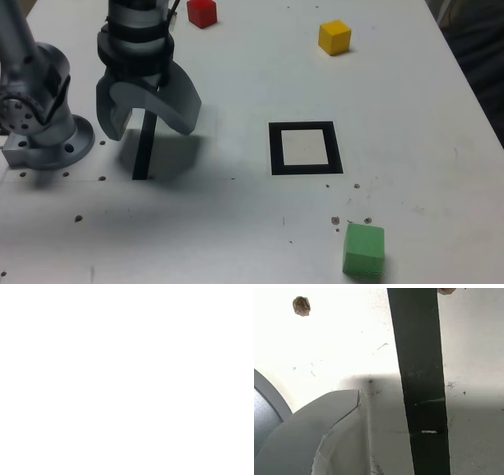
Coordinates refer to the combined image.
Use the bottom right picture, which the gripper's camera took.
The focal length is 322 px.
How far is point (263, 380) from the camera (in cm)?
17.1
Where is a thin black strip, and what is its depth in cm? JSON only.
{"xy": [424, 389], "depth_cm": 15.4}
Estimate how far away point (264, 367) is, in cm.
17.0
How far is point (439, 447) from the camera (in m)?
0.170
